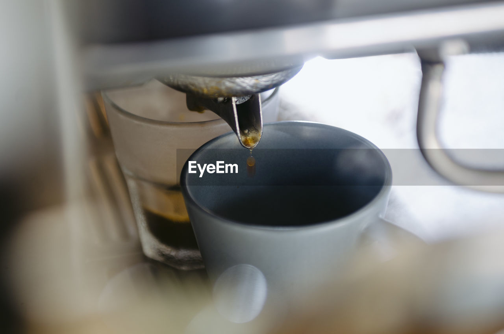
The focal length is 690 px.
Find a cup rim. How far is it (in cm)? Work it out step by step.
Location: (317, 225)
Opposite edges: (183, 193), (391, 182)
Apparent size = √((391 − 183)² + (193 − 182)²) = 208 px
Real size ≈ 7.7 cm
Distance = focal length × real size ÷ apparent size = 690 × 7.7 ÷ 208 = 25.5 cm
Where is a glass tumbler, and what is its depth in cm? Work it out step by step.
Location: (156, 162)
Opposite edges: (160, 83), (167, 263)
Apparent size = √((167 − 160)² + (263 − 83)²) = 180 px
Real size ≈ 8.8 cm
Distance = focal length × real size ÷ apparent size = 690 × 8.8 ÷ 180 = 33.7 cm
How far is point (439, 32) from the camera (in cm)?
19.1
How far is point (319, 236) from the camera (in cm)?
24.8
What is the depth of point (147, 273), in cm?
35.5
